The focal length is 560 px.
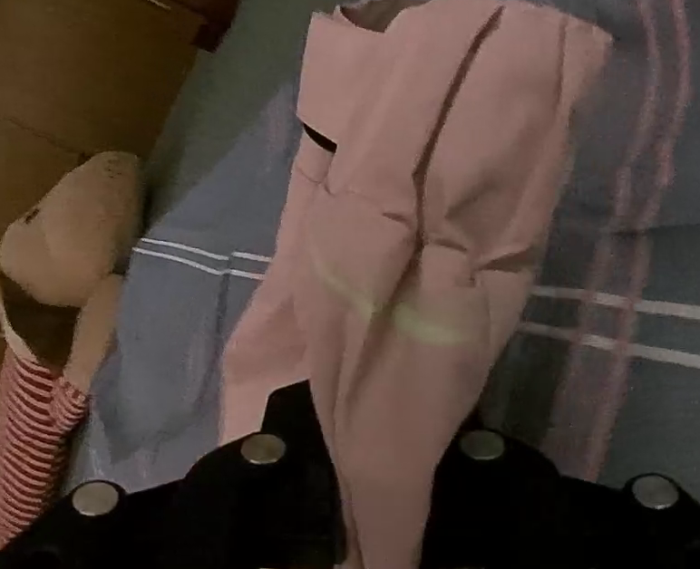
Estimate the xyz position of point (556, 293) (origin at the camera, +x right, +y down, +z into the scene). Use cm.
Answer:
(7.0, 0.4, 18.3)

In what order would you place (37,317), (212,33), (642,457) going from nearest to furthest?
(642,457) → (37,317) → (212,33)

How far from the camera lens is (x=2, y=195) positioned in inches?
38.64

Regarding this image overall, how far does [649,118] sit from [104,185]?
78.7 cm

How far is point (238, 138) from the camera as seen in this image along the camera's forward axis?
1.755 feet

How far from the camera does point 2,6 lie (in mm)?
897

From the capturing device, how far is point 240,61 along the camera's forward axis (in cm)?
71.3

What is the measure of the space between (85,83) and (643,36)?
111.9cm

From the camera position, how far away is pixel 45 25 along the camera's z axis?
3.116 ft

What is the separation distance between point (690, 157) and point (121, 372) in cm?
62.5

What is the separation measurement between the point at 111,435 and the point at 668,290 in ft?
2.016

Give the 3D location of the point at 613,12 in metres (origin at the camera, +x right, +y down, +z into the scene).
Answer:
(0.107, -0.107, 0.189)

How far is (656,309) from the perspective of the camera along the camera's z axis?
0.489 feet

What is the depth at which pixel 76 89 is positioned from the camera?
1.011m

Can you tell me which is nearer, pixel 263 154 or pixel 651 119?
pixel 651 119

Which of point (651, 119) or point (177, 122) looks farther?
point (177, 122)

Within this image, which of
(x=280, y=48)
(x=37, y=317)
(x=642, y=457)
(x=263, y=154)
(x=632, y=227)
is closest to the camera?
(x=642, y=457)

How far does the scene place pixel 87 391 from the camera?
2.449ft

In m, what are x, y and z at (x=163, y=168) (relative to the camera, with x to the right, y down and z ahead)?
(-0.309, -0.185, 0.874)

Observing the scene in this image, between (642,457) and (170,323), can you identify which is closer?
(642,457)

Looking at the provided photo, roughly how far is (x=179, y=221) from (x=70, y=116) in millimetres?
634

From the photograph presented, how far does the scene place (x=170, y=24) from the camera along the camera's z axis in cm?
106.9

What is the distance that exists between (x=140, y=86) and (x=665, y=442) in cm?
116.9
